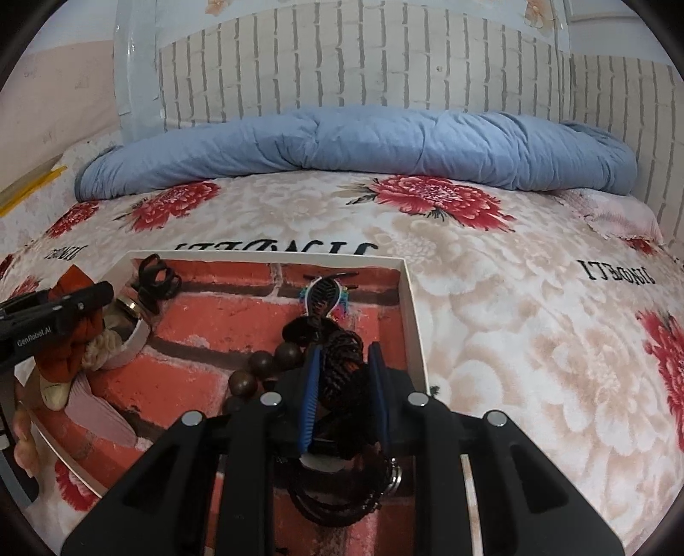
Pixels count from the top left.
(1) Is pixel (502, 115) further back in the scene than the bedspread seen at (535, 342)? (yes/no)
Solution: Yes.
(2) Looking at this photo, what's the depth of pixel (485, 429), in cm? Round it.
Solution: Approx. 6 cm.
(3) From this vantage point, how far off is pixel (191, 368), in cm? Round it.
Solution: Approx. 17 cm.
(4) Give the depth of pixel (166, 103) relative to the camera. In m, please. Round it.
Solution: Approx. 0.78 m.
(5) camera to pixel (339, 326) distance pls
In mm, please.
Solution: Approx. 173 mm.
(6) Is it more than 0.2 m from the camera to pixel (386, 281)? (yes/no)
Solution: Yes.
